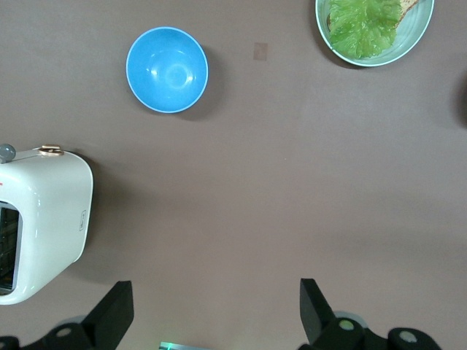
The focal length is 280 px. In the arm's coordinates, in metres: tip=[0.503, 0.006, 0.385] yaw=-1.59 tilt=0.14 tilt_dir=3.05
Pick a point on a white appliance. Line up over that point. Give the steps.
White appliance: at (46, 182)
Going straight down, the gripper lands at: (232, 165)
Error right in the image: about -0.273 m
Error up in the image: about 0.004 m
Image right, in the arm's axes = (cos(yaw), sin(yaw)) = (cos(-1.59), sin(-1.59)) = (-0.019, -1.000)
Image up, in the arm's axes = (-sin(yaw), cos(yaw)) = (1.000, -0.019)
Move = error right * image right + error up * image up = -0.273 * (-0.019, -1.000) + 0.004 * (1.000, -0.019) = (0.009, 0.273) m
Goal = tip + move = (0.503, 0.006) + (0.009, 0.273) = (0.512, 0.279) m
Distance to move = sqrt(0.009^2 + 0.273^2) = 0.273 m
Lined up to begin with (within 0.02 m)? 0.273 >= 0.02, so no
